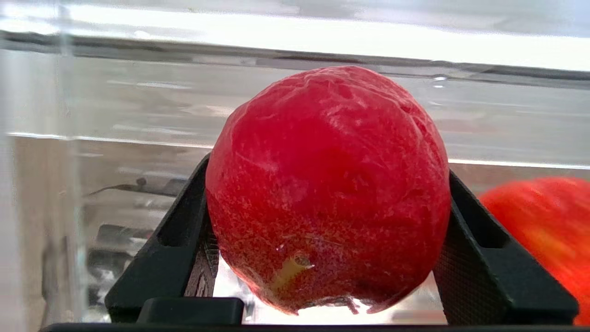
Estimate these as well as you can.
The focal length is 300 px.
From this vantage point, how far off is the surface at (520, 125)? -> about 8.8 inches
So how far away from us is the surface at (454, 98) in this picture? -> about 8.7 inches
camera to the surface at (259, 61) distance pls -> about 8.1 inches
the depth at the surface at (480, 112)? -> about 8.8 inches
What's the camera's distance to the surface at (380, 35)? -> about 7.7 inches
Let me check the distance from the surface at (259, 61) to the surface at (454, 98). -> about 5.8 inches
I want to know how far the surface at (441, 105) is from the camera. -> about 8.7 inches
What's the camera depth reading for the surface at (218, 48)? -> about 7.9 inches
